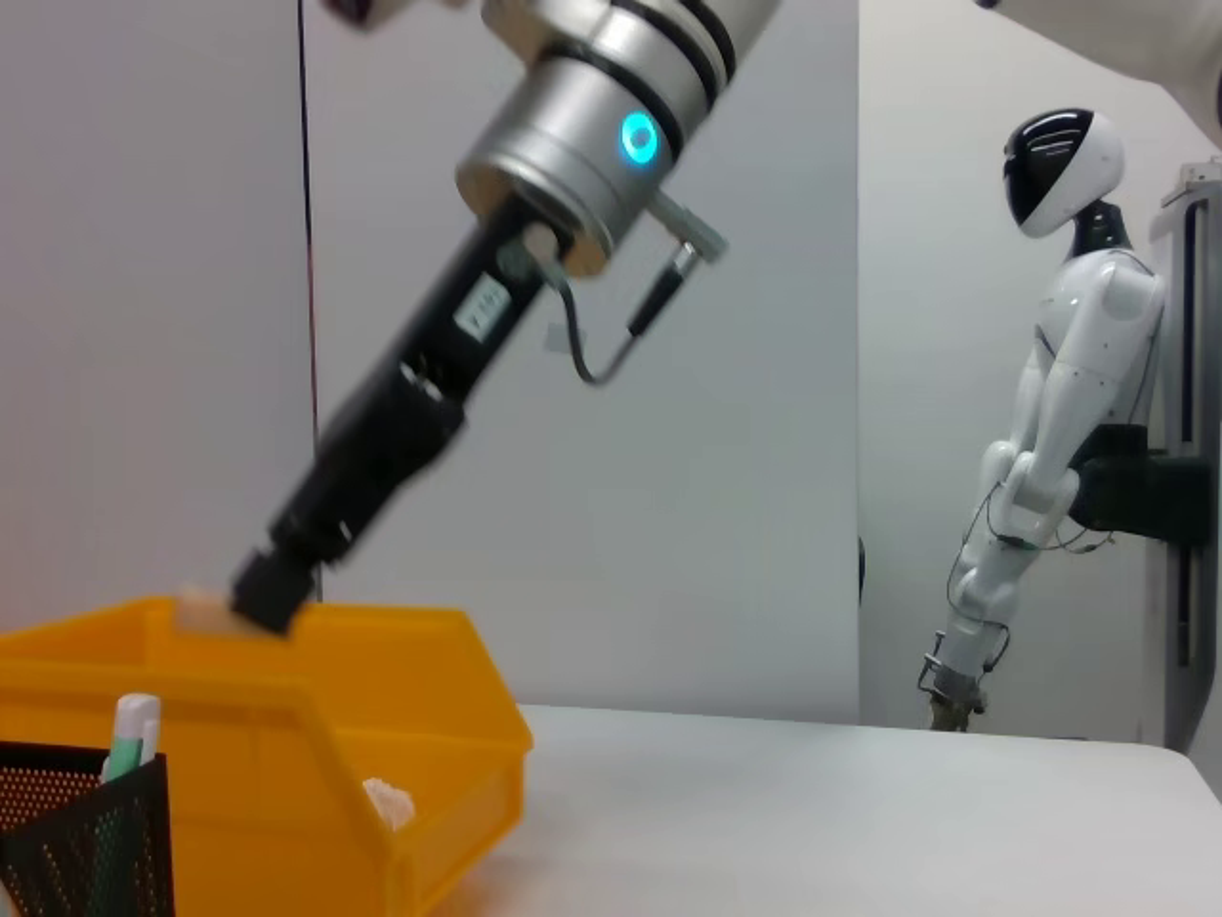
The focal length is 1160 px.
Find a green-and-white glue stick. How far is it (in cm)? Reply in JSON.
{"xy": [128, 736], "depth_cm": 37.5}
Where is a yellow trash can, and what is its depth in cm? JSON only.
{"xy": [289, 747], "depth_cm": 43.9}
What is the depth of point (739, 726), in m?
0.779
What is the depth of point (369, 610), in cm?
57.5
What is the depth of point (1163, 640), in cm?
191.2
